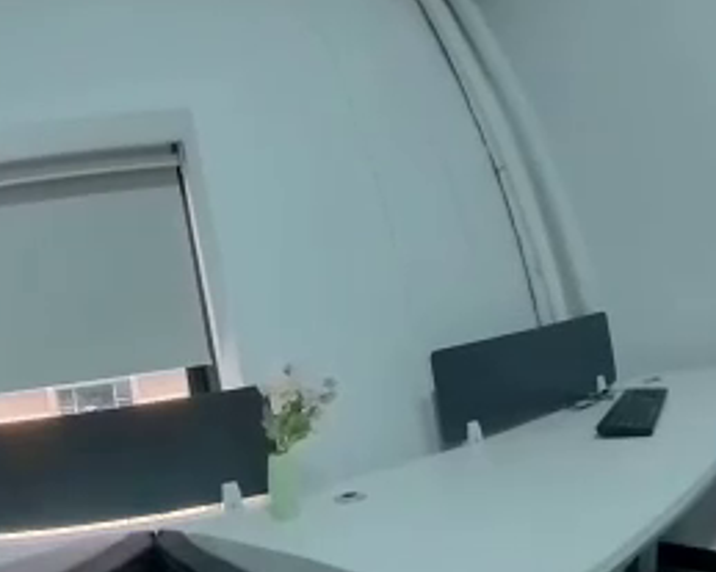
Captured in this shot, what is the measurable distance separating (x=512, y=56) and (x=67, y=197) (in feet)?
5.753

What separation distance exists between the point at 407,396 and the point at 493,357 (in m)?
0.246

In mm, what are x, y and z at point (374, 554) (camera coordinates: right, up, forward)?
(47, -361, 536)

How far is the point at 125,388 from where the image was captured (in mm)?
1021

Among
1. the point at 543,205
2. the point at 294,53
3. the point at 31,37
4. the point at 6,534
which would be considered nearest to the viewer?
the point at 6,534

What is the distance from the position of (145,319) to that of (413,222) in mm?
827

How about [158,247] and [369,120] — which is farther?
[369,120]

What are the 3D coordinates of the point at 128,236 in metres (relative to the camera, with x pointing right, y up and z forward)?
(-0.620, 0.154, 1.045)

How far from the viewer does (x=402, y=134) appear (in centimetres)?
140.0

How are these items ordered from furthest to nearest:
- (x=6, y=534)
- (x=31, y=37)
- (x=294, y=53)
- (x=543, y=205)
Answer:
(x=543, y=205) > (x=294, y=53) > (x=31, y=37) > (x=6, y=534)

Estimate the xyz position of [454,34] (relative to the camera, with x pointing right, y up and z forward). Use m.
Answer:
(0.430, 0.960, 1.633)

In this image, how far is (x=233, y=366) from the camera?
0.978 meters

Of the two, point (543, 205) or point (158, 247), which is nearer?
point (158, 247)

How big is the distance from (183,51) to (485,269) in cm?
112.8

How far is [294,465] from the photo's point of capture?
0.721m

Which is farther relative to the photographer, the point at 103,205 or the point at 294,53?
the point at 294,53

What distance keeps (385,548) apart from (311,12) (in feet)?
5.131

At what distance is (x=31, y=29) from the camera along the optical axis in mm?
885

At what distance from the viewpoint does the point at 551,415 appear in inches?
48.97

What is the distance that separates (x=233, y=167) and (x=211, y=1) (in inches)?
25.61

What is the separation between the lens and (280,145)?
45.30 inches

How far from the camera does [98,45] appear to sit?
3.182 feet

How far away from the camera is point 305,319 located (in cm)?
104.8
